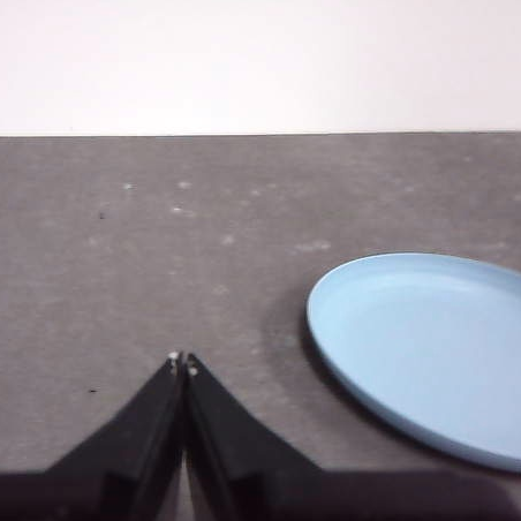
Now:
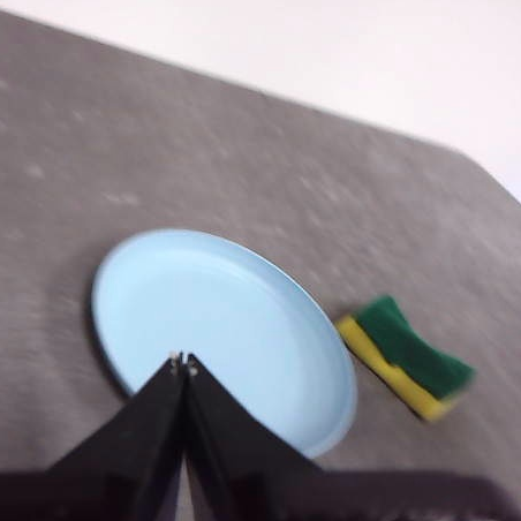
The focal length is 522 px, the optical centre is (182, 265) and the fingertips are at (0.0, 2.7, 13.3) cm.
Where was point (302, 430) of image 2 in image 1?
out of view
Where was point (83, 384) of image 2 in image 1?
[317, 407]
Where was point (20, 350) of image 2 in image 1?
[248, 382]
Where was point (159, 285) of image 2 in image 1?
[374, 309]
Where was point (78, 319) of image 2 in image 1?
[298, 351]
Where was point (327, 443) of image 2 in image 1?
out of view
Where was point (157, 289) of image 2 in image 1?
[373, 313]
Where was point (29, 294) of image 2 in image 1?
[245, 334]
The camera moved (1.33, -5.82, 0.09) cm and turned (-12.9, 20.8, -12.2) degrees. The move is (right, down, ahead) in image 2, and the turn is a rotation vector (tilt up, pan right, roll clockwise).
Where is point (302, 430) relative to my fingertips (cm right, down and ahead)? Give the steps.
In image 1: out of view, so can't triangulate
Estimated depth ≈ 35.6 cm
Right of the camera = (x - centre x) · depth / focal length = (302 - 182) · 35.6 / 522 = 8.2 cm
Down from the camera = (y - centre y) · depth / focal length = (430 - 265) · 35.6 / 522 = 11.3 cm
From the fingertips = (right, down, depth) - fingertips = (8.2, 11.3, 35.6) - (0.0, 2.7, 13.3) = (8.2, 8.6, 22.3) cm
Between the fingers? no
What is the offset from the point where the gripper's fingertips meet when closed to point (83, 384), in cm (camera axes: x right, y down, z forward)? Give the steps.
In image 1: (317, 407)
Lens distortion: small
With the camera's turn undone = (317, 407) rotated by (12.9, -20.8, 12.2) degrees = (105, 288)
Parallax in y = 288 - 384 = -96 px
Pixels from centre = 288 - 265 = 23 px
Depth = (focal length · move down - pixels from centre · move ahead) / parallax = (522 · (-5.82) - 23 · 0.09) / (-96) = (-3038.04 - 2.07) / (-96) = -3040.11 / (-96) = 31.7 cm
Right of the camera = (x - centre x) · depth / focal length = (83 - 182) · 31.7 / 522 = -6.0 cm
Down from the camera = (y - centre y) · depth / focal length = (384 - 265) · 31.7 / 522 = 7.2 cm
From the fingertips = (right, down, depth) - fingertips = (-6.0, 7.2, 31.7) - (0.0, 2.7, 13.3) = (-6.0, 4.5, 18.4) cm
Between the fingers? no
